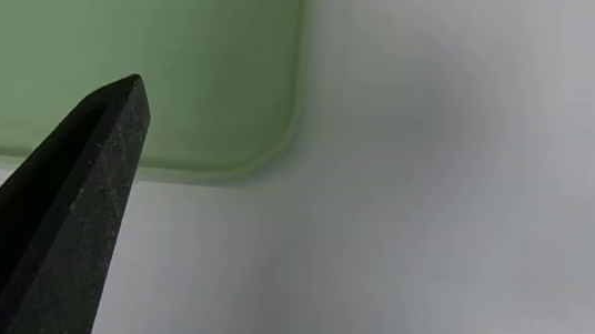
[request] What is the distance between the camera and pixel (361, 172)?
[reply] I'd say 29.7 centimetres.
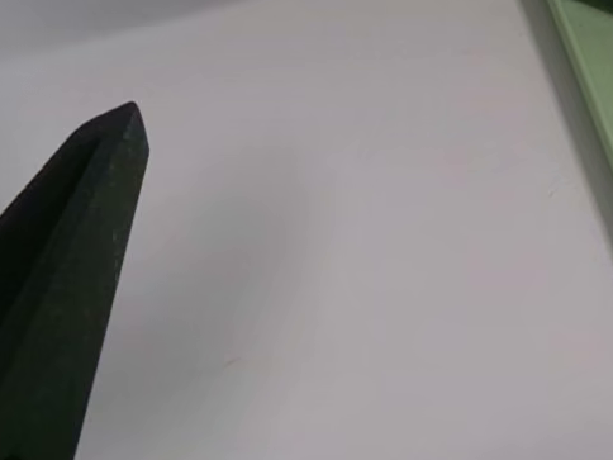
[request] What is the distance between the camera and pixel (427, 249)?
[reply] I'd say 28.2 centimetres.
